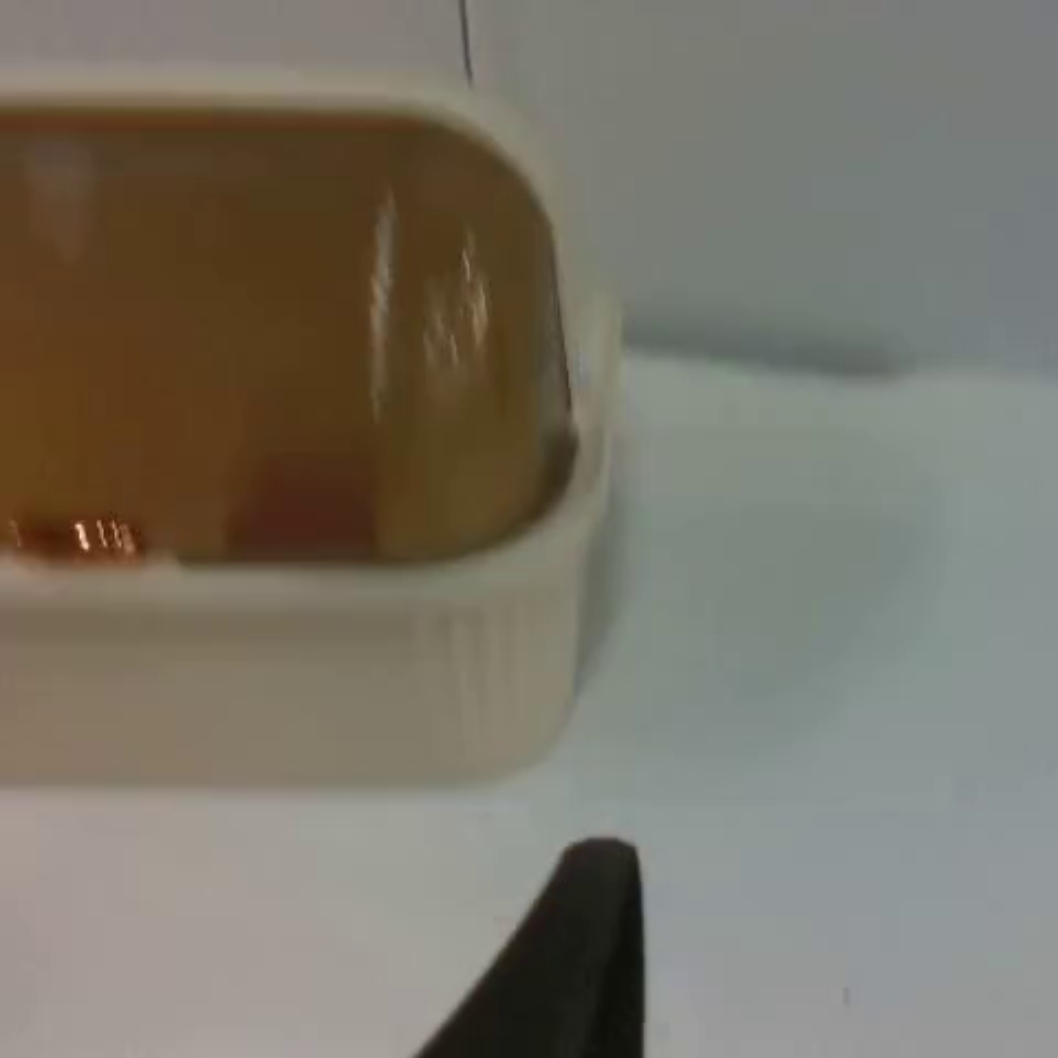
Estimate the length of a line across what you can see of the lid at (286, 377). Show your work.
True size ≈ 16.1 cm
Edges: (286, 109), (286, 560)
Size in pixels = 560 - 109 = 451 px
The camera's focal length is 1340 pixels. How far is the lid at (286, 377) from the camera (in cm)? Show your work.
Depth = focal length * true size / size in pixels = 1340 * 16.1 / 451 = 47.8 cm
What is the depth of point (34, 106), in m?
0.482
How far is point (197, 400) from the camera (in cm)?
48.5
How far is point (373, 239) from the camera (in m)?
0.488
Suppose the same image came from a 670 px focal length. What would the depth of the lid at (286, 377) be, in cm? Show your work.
Depth = focal length * true size / size in pixels = 670 * 16.1 / 451 = 23.9 cm
